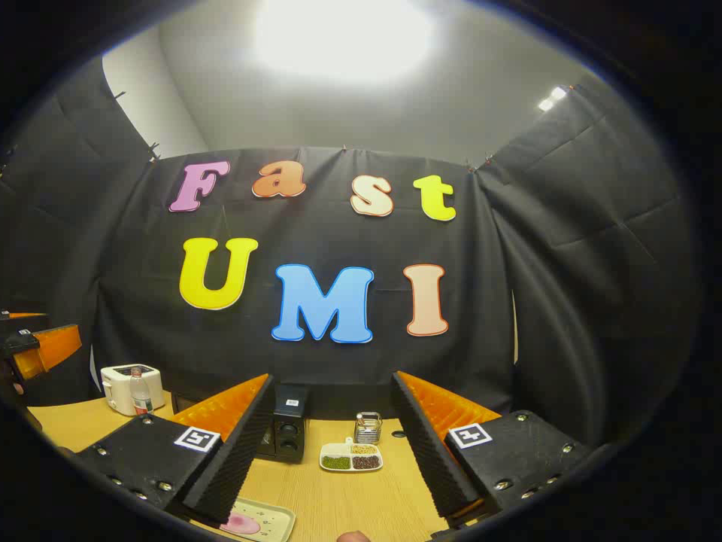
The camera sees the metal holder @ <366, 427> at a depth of 0.553 m.
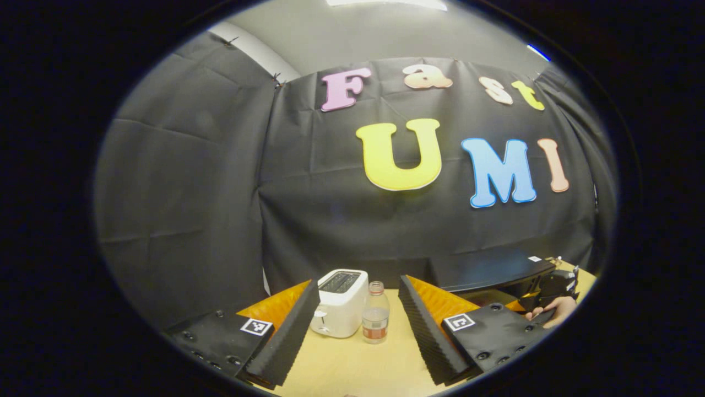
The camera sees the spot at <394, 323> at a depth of 0.409 m.
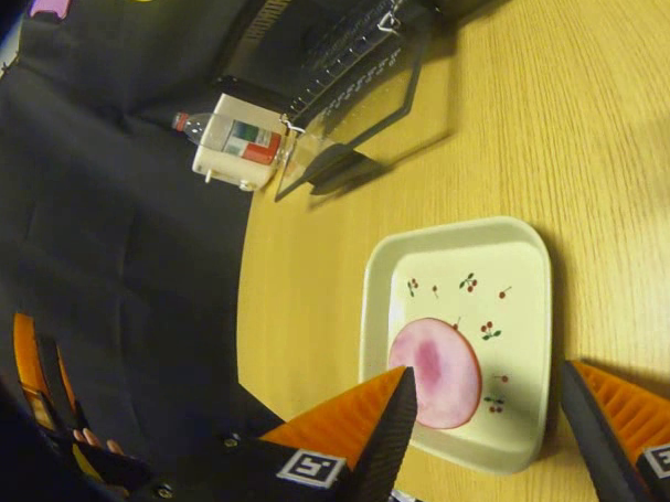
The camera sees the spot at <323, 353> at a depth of 0.364 m.
